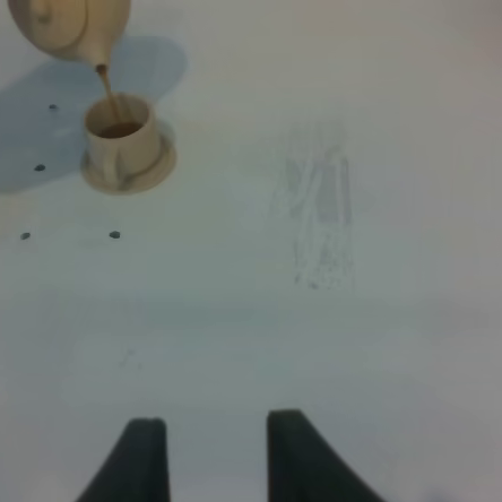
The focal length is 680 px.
Must the jaws be moved left so they line up with the teapot seen at (68, 28)? Answer yes or no.
Yes
How much approach distance remains between the fingertips and the teapot seen at (68, 28) in millimetres?
334
